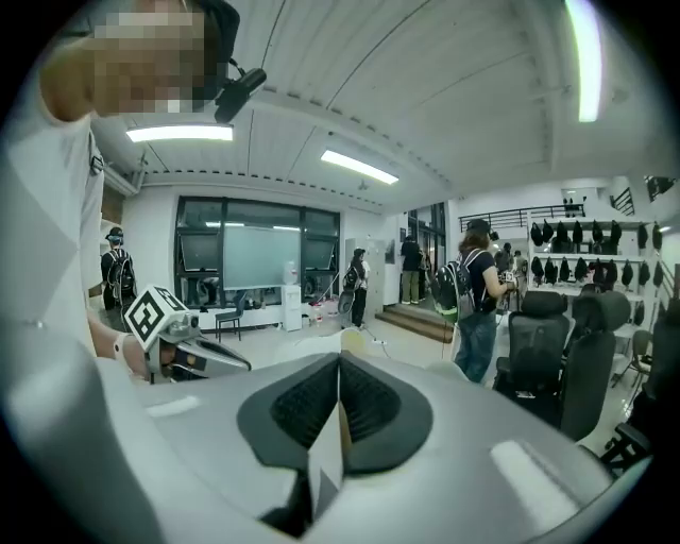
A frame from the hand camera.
(1) Find the real distance, not the image one, between the point at x=410, y=143 and the point at x=393, y=174.
Solution: 1.6 feet
(2) Give me the range from the camera to the point at x=260, y=213.
Solution: 10.2 feet
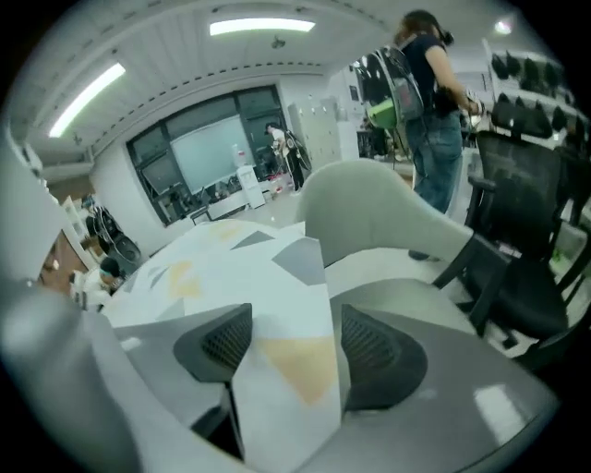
(3) Find the real distance, not the image one, between the pale grey shell chair at x=369, y=200 and the point at x=217, y=191.
Solution: 11.1 feet
(4) Give me the range from the camera to the pale grey shell chair at x=369, y=200.
Solution: 1.1 feet
